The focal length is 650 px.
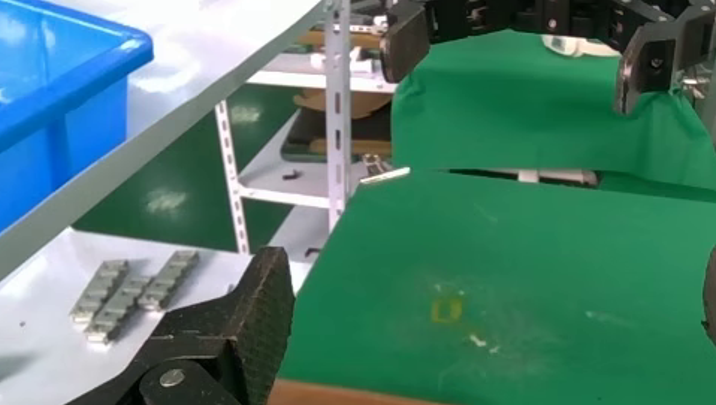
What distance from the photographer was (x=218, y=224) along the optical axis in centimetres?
229.4

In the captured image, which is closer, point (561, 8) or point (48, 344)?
point (561, 8)

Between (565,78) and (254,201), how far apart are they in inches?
52.37

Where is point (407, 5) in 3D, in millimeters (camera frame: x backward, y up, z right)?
(-313, 94, 25)

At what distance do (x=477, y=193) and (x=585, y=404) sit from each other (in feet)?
1.23

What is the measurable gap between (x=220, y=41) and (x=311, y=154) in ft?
4.71

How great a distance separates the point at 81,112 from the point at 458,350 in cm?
40.6

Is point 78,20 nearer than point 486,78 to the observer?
Yes

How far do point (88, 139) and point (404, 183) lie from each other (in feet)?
1.86

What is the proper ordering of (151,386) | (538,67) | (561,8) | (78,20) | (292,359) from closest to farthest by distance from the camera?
(151,386), (561,8), (78,20), (292,359), (538,67)

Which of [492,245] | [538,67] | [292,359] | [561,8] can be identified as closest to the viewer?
[561,8]

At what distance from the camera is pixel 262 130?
9.388 ft

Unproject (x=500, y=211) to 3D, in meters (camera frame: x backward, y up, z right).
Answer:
(-0.836, -0.012, 0.187)

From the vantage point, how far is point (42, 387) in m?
0.78

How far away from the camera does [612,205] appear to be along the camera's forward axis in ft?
2.74

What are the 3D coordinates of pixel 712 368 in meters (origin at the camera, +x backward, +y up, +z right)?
(-0.588, -0.162, 0.346)

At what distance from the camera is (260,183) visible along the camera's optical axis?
1.85m

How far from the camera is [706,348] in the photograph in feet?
2.00

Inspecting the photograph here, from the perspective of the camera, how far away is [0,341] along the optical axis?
848mm

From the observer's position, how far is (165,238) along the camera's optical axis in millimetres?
2237

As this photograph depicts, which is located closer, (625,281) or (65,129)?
(65,129)

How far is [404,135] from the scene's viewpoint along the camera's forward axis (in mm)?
1433

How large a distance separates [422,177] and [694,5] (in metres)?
0.65
